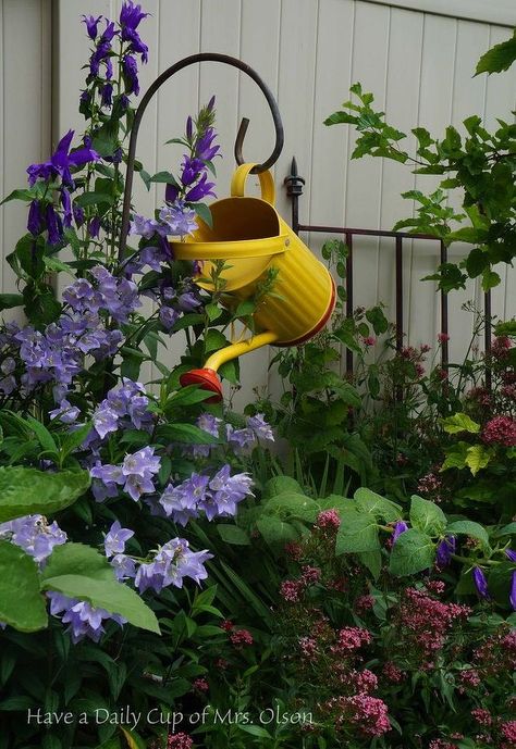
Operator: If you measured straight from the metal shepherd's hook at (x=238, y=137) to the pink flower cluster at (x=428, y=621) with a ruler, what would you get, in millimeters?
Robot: 866
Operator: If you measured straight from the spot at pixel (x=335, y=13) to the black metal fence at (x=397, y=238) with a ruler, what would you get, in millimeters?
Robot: 481
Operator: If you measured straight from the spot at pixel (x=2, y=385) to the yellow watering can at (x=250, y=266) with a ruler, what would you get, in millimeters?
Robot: 425
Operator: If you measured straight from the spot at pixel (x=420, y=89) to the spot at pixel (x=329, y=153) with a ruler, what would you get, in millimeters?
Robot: 264
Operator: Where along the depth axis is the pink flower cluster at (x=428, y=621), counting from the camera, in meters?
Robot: 1.739
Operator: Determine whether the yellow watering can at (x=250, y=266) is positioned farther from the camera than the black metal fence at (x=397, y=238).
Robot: No.
